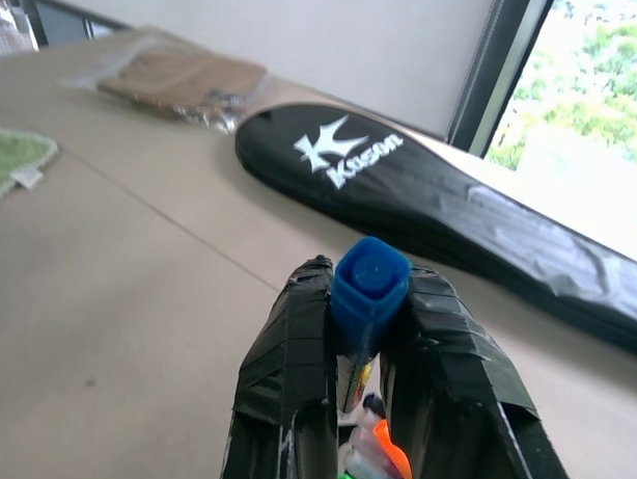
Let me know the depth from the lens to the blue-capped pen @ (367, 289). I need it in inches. 2.8 in
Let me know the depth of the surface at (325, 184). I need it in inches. 18.4 in
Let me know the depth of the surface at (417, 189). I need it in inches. 18.9 in
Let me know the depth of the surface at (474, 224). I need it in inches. 17.2 in
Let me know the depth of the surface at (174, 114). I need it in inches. 23.0 in
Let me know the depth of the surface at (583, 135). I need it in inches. 36.5 in
